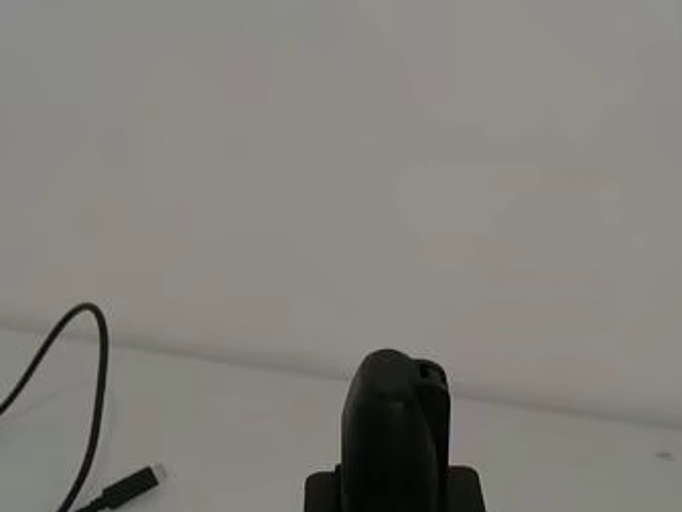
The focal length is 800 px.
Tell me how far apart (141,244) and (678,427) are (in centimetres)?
40.5

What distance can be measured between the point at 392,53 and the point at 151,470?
28.6 cm

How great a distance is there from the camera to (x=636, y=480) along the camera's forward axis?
0.452 metres

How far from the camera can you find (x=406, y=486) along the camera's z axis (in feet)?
0.489

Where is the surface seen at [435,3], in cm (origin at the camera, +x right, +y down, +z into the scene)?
(5.6, -14.9, 48.8)

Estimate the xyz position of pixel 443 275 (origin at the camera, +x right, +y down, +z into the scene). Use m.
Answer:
(0.071, 0.014, 0.548)

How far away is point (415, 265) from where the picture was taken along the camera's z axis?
1.803 ft

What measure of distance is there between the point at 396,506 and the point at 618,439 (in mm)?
388

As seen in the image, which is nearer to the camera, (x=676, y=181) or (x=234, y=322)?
(x=676, y=181)

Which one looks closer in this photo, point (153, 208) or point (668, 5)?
point (668, 5)

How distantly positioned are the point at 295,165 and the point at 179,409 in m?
0.177

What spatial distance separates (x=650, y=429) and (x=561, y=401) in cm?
7.2

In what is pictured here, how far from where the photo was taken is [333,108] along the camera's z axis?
0.524 meters

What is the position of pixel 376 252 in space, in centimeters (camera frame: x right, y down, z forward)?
(2.5, -0.1, 55.3)

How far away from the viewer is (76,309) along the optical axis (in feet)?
1.982

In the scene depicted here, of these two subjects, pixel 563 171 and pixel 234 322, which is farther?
pixel 234 322

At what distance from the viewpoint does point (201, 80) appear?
0.536 meters

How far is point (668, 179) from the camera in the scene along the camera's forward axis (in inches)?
19.35

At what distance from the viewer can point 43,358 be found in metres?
0.557

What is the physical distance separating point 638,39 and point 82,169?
1.236ft

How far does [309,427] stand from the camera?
492mm
